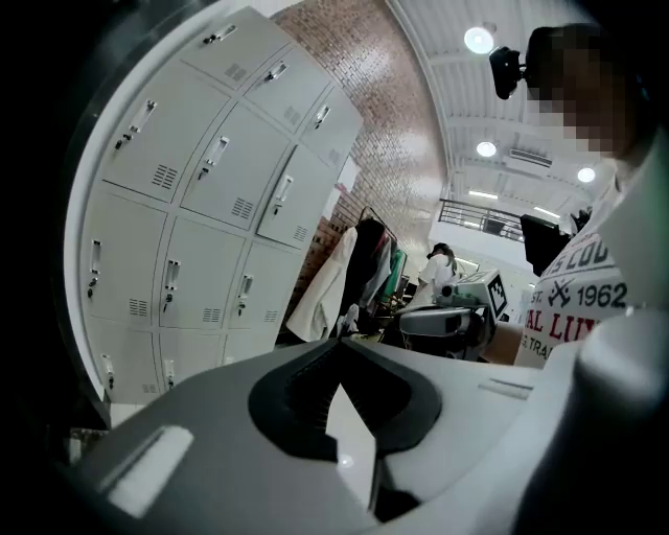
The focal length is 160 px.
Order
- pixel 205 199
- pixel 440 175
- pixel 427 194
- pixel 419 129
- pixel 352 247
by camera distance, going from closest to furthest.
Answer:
pixel 205 199 < pixel 352 247 < pixel 419 129 < pixel 427 194 < pixel 440 175

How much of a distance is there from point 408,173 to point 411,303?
2157mm

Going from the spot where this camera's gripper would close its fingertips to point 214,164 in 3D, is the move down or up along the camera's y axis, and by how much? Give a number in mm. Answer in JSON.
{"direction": "up", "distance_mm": 395}

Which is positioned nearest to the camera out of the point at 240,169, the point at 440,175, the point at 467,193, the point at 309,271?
the point at 240,169

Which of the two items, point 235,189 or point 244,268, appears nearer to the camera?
point 235,189

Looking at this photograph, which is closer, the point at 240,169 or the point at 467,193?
the point at 240,169

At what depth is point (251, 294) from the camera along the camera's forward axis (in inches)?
25.90

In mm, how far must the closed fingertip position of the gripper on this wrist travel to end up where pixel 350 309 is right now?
1575

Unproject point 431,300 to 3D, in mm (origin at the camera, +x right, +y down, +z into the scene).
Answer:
(919, 331, 1352)

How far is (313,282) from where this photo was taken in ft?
4.301

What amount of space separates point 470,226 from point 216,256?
5.733 m

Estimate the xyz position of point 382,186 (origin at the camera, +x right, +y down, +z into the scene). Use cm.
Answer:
(60.9, -102.6, 186.7)

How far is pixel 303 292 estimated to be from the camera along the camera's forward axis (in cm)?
149.6

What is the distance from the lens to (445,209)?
4.391 meters

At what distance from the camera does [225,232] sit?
0.508 meters

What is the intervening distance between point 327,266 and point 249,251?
75.8 centimetres

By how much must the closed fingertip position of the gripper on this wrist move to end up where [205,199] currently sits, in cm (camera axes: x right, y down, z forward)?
(-44.3, -27.9, 31.0)

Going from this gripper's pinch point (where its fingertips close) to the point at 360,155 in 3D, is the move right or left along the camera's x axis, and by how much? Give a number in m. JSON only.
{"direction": "right", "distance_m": 0.254}

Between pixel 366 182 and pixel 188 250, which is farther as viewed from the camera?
pixel 366 182

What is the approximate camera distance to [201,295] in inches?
19.56

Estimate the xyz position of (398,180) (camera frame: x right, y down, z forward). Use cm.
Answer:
(97.5, -130.9, 214.0)

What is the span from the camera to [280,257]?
0.715 m

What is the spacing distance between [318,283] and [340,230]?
2.057ft

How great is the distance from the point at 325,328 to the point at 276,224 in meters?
0.933

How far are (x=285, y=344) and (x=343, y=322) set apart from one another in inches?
24.88

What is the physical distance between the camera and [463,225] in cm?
394.2

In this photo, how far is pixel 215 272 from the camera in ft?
1.710
